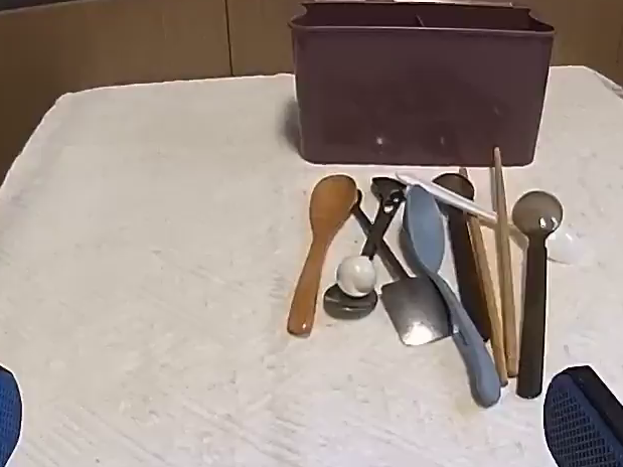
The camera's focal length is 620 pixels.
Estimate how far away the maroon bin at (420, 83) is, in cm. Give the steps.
Real size ≈ 17.5 cm
Edge pixels: (296, 81), (545, 83)
Size in the image = √((545 − 296)² + (83 − 81)²) = 249 px
Depth = focal length × real size / size in the image = 620 × 17.5 / 249 = 43.6 cm
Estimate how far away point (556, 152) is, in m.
0.451
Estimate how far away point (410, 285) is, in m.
0.327
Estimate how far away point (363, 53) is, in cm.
40.5
